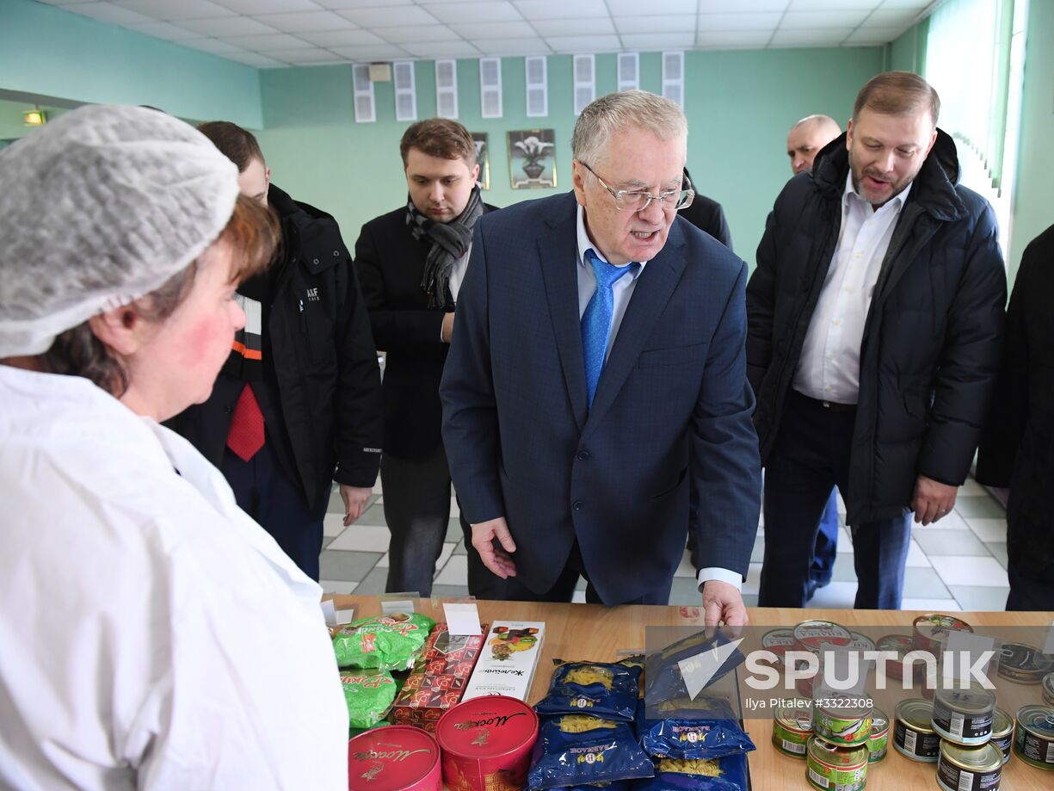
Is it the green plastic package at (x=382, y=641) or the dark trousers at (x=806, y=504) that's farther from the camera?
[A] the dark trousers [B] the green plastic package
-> A
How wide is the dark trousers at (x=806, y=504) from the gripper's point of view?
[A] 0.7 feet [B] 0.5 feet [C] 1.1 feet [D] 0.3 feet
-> C
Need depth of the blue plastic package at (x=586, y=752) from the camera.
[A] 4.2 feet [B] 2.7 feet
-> A
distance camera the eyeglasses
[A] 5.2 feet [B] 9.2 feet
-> A
